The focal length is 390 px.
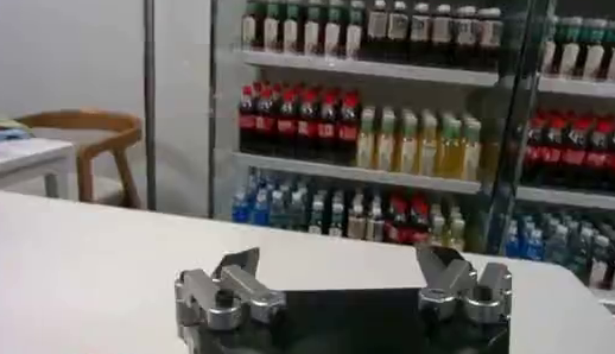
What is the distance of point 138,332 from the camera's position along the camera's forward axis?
1.366 feet

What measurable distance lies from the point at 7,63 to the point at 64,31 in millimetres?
410

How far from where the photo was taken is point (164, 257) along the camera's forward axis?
0.566 metres

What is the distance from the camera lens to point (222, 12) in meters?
1.264

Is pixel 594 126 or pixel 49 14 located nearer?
pixel 594 126

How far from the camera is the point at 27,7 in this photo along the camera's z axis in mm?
2112

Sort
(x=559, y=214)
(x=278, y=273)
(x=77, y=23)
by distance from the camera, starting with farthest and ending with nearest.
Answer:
(x=77, y=23)
(x=559, y=214)
(x=278, y=273)

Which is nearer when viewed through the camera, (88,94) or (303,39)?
(303,39)

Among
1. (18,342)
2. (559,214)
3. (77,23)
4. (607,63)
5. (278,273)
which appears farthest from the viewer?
(77,23)

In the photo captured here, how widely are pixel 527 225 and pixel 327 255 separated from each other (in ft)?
3.489

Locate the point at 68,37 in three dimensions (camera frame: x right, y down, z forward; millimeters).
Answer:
(-1247, -728, 2106)

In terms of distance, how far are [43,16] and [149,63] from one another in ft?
2.096

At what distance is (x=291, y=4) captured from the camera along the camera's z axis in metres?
1.328

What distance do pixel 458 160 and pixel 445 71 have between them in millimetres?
301

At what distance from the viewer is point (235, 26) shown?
137.3cm

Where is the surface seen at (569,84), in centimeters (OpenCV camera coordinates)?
(81.5, -28.6, 116.4)

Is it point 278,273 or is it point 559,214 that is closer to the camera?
point 278,273

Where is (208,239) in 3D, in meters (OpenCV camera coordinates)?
(-0.154, 0.097, 0.626)

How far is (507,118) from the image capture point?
114.5 cm

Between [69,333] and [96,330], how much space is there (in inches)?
1.00

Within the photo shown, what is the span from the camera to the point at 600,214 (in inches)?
55.49

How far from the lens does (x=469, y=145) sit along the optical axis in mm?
1283

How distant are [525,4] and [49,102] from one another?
233.8 centimetres
